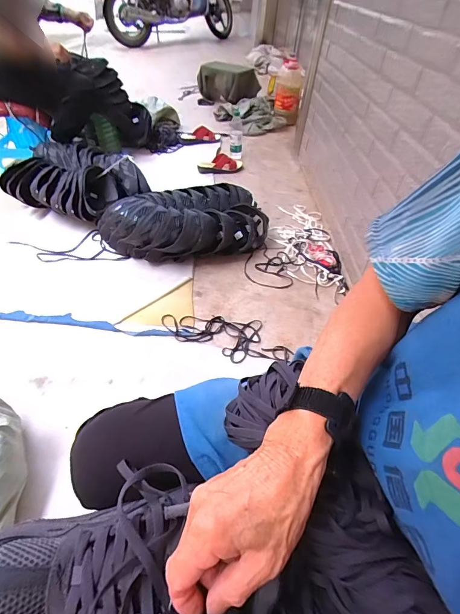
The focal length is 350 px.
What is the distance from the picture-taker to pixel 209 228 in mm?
1163

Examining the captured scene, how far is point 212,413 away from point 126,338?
2.261 ft

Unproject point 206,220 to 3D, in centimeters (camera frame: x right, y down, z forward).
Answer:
(-7.7, -28.7, 114.6)

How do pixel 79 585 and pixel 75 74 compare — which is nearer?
pixel 79 585

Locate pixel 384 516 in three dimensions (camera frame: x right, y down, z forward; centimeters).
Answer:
(12.1, 16.3, 27.0)

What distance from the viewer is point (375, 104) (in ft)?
3.608

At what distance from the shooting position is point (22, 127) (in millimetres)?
1715

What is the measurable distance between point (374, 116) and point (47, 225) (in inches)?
49.96

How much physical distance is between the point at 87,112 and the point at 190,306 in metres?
1.308

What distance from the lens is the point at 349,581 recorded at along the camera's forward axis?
10.41 inches

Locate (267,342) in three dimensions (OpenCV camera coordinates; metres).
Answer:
(0.107, 0.101, 0.995)

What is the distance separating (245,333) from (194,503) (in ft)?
2.560

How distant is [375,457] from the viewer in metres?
0.272

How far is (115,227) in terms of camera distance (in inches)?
45.76

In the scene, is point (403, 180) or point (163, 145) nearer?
point (403, 180)

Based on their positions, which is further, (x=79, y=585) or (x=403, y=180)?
(x=403, y=180)

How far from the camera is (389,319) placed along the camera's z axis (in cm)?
29.8

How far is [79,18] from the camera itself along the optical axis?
1.771 meters

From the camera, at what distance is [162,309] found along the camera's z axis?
1.061m

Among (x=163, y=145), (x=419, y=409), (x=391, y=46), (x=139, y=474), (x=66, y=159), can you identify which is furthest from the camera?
(x=163, y=145)

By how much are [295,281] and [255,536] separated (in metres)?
1.038

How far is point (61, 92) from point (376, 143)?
1.432 metres

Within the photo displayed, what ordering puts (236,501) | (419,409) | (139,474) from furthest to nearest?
(139,474), (419,409), (236,501)
